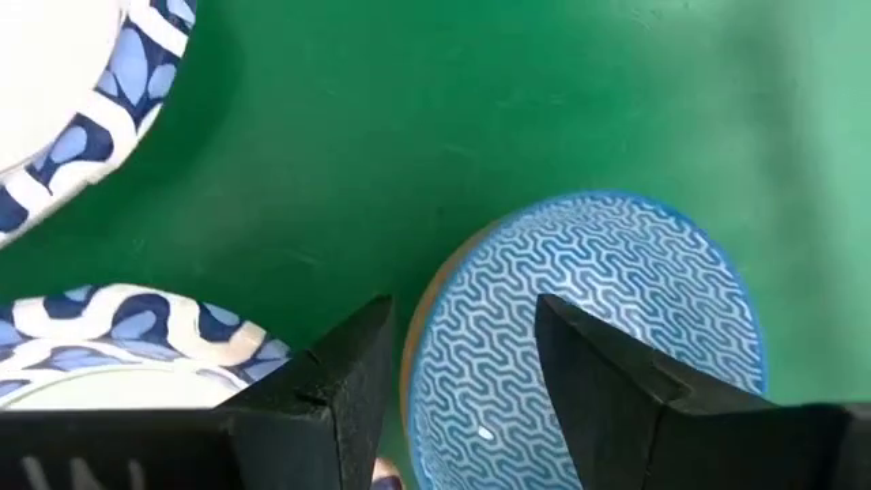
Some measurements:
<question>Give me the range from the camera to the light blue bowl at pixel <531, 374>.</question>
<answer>13.1 centimeters.</answer>
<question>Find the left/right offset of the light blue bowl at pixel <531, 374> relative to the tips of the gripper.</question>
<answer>1.9 centimeters to the right.</answer>
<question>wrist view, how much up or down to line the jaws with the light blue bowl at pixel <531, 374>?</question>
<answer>2.6 centimeters down.</answer>
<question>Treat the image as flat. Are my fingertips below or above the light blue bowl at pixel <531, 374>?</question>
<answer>Above.</answer>
